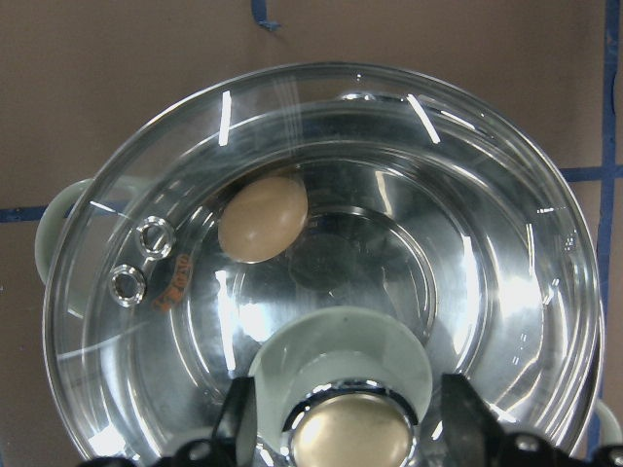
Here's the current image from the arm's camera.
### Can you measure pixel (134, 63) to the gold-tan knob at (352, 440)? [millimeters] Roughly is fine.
approximately 277 mm

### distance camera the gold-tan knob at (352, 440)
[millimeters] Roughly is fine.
approximately 141 mm

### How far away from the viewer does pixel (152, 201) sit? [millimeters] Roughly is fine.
approximately 204 mm

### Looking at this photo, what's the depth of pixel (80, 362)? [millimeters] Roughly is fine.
approximately 202 mm

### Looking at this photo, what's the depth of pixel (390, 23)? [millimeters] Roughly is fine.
approximately 303 mm

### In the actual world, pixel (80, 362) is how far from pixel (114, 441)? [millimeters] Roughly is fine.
approximately 41 mm

